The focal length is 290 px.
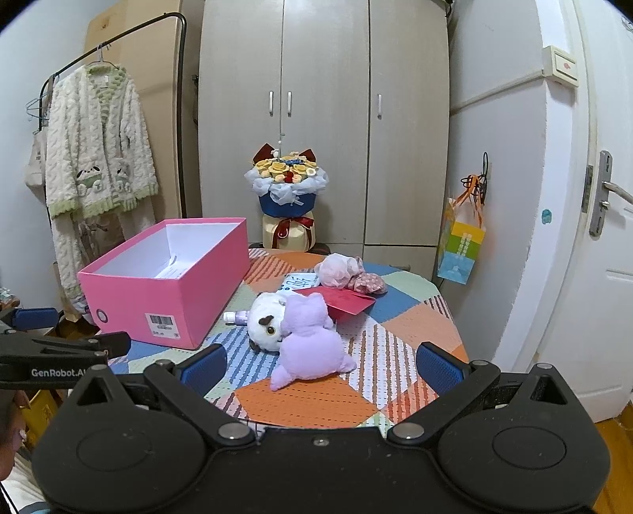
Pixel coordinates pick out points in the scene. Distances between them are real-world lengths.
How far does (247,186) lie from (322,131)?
14.86 inches

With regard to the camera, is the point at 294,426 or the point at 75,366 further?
the point at 294,426

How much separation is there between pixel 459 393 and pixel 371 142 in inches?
46.18

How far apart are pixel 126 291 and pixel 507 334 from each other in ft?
2.832

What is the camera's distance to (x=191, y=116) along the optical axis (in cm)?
121.3

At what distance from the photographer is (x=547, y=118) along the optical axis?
0.449 metres

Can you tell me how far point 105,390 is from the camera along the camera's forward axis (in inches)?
2.56

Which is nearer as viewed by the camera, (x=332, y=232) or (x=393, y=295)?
(x=393, y=295)

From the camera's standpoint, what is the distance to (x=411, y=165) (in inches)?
43.90

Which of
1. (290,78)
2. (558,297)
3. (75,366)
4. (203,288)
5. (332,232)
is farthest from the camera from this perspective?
(332,232)

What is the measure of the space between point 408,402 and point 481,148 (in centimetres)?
91.0

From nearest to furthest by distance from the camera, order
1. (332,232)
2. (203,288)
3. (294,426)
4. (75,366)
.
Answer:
(75,366) < (294,426) < (203,288) < (332,232)

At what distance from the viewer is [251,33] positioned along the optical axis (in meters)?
0.861

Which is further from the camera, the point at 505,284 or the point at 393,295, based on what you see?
the point at 505,284

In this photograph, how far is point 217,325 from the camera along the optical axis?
1.437ft

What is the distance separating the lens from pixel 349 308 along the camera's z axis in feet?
1.272

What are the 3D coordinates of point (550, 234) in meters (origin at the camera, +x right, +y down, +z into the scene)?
(0.563, -0.110, 0.554)

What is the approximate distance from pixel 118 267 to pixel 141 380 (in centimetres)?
48.0

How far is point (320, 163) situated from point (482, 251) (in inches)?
27.35

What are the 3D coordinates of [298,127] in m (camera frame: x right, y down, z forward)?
(-0.082, -0.596, 1.051)

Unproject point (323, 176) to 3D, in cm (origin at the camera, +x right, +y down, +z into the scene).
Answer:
(1.2, -34.5, 95.3)

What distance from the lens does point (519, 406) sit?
56 mm

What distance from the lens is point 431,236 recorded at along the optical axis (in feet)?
4.106
